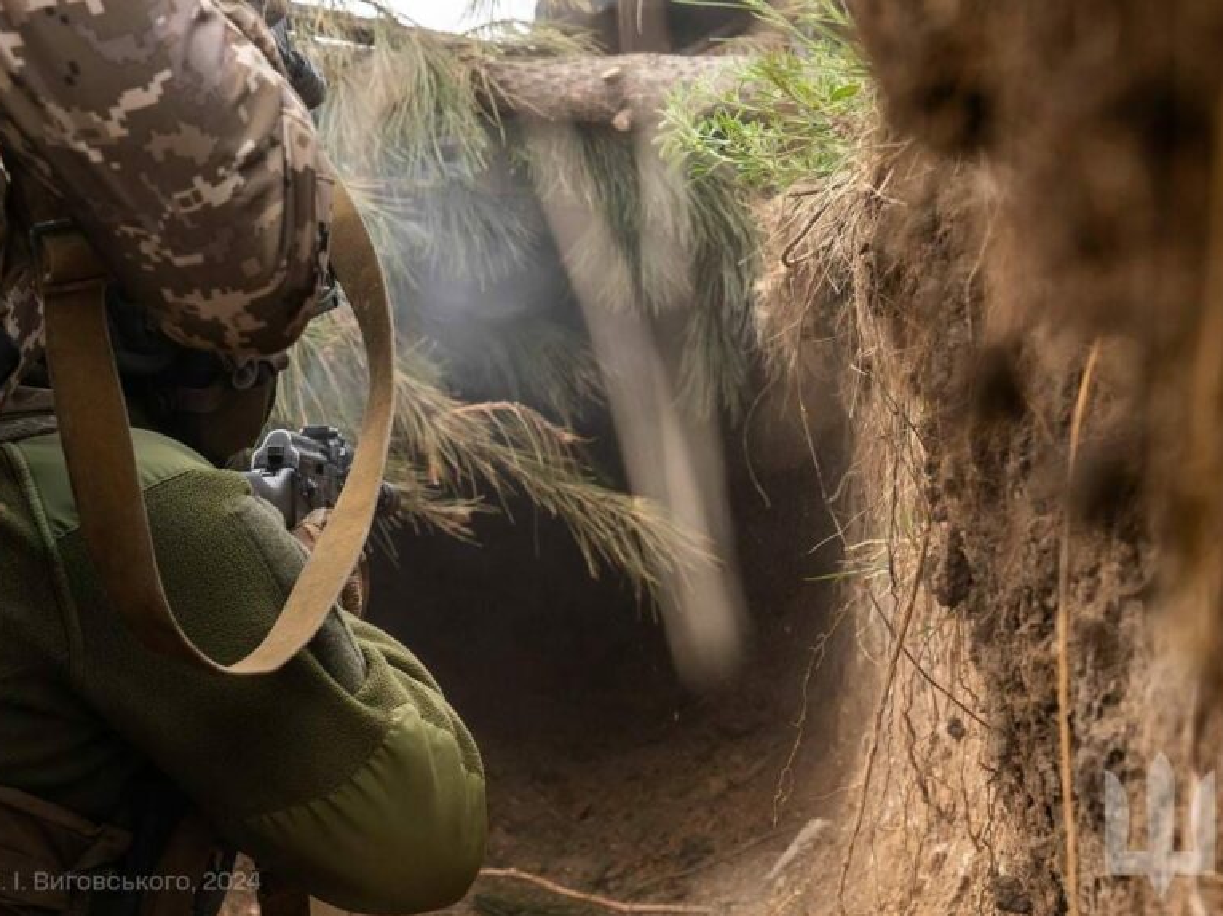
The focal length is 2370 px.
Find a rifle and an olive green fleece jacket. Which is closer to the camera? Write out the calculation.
Rifle: at (307, 473), depth: about 171.6 cm
Olive green fleece jacket: at (139, 707), depth: about 142.8 cm
Comparison: 142.8 < 171.6
Answer: olive green fleece jacket
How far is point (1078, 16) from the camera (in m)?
1.044
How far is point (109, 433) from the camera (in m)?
1.357
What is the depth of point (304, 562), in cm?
147.8
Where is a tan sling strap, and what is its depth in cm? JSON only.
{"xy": [117, 461], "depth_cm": 135.5}
